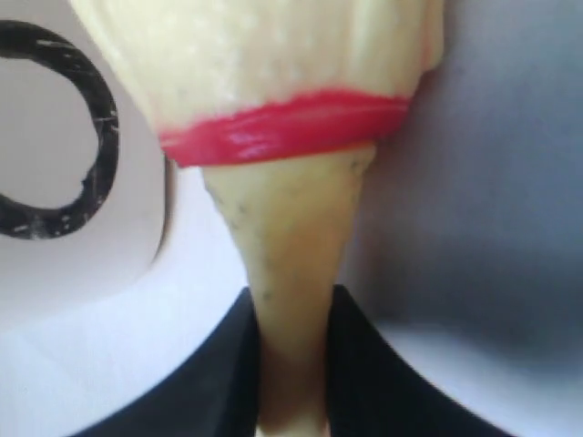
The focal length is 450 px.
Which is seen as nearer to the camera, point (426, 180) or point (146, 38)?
point (146, 38)

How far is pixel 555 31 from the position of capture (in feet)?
0.304

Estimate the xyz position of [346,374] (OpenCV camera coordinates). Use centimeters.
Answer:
(1.0, 3.0, 7.8)

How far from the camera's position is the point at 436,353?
0.116 metres

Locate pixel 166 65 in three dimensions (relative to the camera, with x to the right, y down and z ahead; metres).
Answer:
(-0.020, -0.022, 0.073)

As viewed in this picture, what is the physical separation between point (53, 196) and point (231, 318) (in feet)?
0.253

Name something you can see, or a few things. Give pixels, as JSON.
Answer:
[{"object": "red neck band", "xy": [281, 127]}]

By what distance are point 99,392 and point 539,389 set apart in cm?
22.4

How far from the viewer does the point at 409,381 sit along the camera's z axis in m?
0.074

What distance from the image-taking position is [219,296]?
6.76 inches

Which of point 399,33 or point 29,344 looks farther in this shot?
point 29,344

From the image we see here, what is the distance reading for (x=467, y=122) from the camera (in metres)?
0.106

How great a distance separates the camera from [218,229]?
169 millimetres

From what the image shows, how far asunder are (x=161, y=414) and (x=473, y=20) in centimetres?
10.1

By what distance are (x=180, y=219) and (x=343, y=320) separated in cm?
10.6

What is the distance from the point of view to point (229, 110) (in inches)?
2.88

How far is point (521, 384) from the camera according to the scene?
103mm

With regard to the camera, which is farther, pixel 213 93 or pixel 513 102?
pixel 513 102
